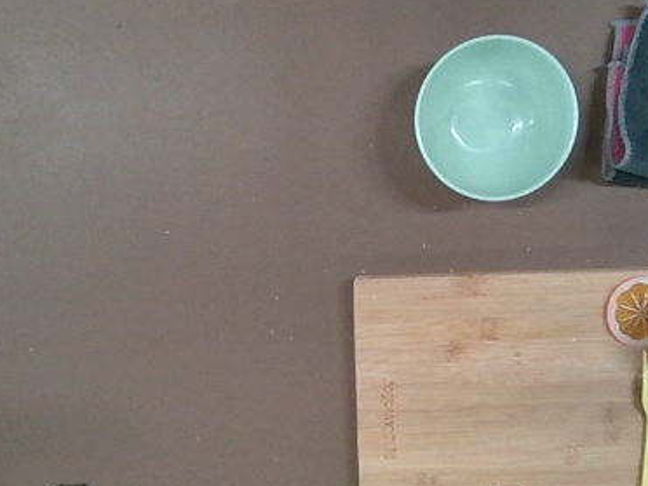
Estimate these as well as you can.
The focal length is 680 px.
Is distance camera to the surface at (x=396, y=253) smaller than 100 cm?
yes

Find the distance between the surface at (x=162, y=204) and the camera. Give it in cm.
56.5 cm

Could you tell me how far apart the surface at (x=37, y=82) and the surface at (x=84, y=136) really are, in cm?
5.8 cm

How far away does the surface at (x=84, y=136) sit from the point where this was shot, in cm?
56.2 cm

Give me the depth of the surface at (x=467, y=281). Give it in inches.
21.5 in

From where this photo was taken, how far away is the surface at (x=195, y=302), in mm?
572 mm

